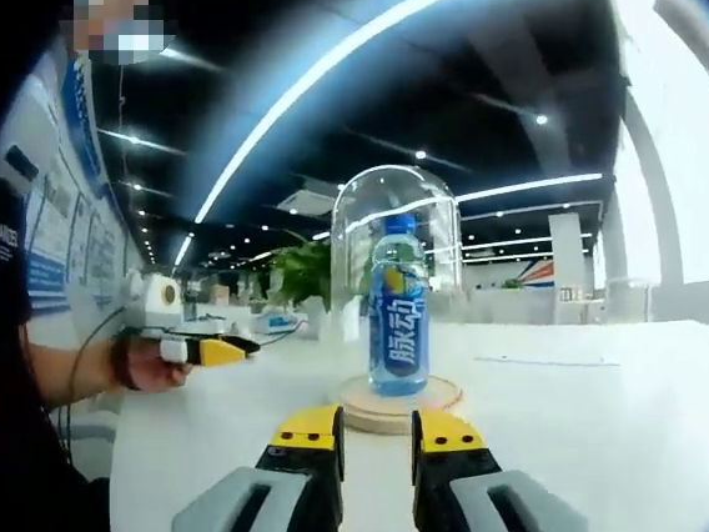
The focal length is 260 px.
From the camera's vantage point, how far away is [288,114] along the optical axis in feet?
8.456

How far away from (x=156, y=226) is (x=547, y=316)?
6.516 metres

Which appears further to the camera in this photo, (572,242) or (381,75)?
(572,242)

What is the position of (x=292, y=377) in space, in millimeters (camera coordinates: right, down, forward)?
(-99, 172, 378)

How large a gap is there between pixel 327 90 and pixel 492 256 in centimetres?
406.5

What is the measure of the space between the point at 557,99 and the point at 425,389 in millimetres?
3176

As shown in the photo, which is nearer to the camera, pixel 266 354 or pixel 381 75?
pixel 266 354

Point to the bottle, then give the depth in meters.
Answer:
[398, 324], 0.270 meters

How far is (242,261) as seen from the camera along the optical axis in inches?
199.70

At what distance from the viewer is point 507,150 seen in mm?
2788

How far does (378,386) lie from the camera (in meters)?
0.277

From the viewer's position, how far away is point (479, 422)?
198 millimetres

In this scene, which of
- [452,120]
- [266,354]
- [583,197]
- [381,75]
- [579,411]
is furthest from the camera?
[583,197]

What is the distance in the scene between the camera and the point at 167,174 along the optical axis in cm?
319.8

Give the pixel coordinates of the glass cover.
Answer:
(398, 286)

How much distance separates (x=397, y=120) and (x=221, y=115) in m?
2.007

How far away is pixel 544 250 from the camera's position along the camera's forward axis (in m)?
4.135

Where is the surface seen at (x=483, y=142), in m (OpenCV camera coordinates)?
(1.579, -1.583, 2.776)

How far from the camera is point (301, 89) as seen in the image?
6.259 ft
